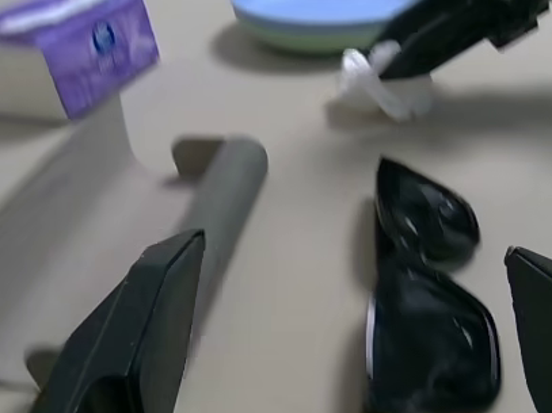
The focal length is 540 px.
i need the depth for the surface at 160,41
Approx. 52.6 centimetres
Give me the range from the camera to the surface at 293,333.
Approx. 22.5 centimetres
depth of the surface at 520,195
Approx. 28.4 centimetres
The surface at 54,299 is how far from the camera?
Approx. 25.3 centimetres
What distance is the surface at 345,159 from the camera at?
Approx. 33.1 centimetres
Given 70 centimetres, is the surface at 403,127 nearer the camera than that? Answer yes or no.
Yes
camera to the surface at 385,138 distance pls
Approx. 34.5 centimetres
